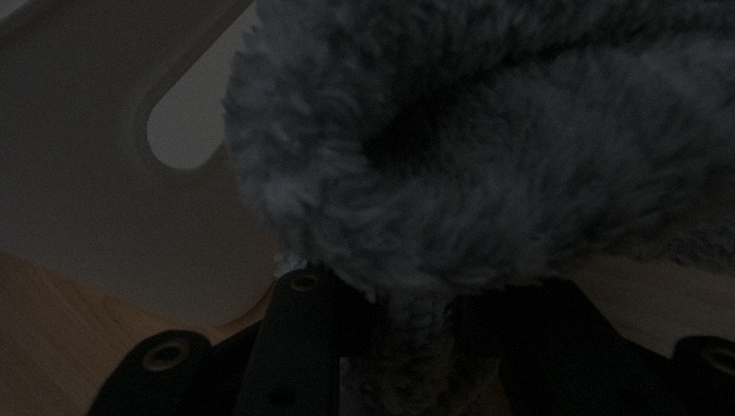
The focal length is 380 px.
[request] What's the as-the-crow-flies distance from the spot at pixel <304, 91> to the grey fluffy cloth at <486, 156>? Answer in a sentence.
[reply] The 3D distance between the spot at pixel <304, 91> and the grey fluffy cloth at <486, 156> comes to 0.029 m.
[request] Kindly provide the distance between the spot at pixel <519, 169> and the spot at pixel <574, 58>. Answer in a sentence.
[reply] distance from the spot at pixel <519, 169> to the spot at pixel <574, 58> is roughly 0.020 m
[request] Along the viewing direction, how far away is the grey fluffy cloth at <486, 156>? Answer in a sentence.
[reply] Along the camera's viewing axis, the grey fluffy cloth at <486, 156> is 0.058 m out.
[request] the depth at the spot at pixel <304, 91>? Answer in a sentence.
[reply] The distance from the camera to the spot at pixel <304, 91> is 0.054 m.
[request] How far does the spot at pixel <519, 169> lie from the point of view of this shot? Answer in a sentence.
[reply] The spot at pixel <519, 169> appears at a camera distance of 0.057 m.
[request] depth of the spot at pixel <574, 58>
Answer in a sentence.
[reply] The camera is separated from the spot at pixel <574, 58> by 0.059 m.
